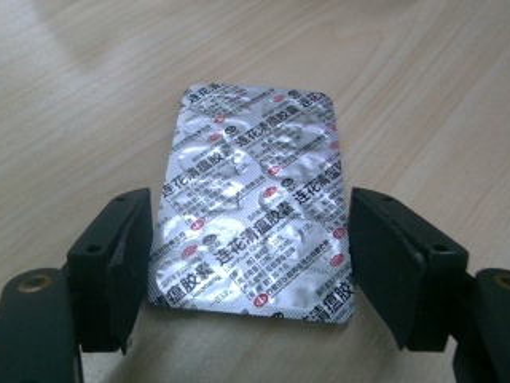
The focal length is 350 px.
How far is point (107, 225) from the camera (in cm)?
7.6
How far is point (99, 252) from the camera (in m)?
0.066
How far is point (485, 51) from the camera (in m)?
0.160
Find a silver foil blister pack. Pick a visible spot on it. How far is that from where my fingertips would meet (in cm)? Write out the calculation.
Where the fingertips would meet: pixel (246, 214), depth ≈ 11.4 cm
Silver foil blister pack: pixel (251, 259), depth ≈ 8.7 cm
Ahead = object depth - fingertip depth = 8.7 - 11.4 = -2.7 cm
Right of the fingertips ≈ -0.1 cm
Down from the fingertips ≈ 1.0 cm
Distance = √(ahead² + right² + down²) = √((-2.7)² + (-0.1)² + 1.0²) = 2.9 cm
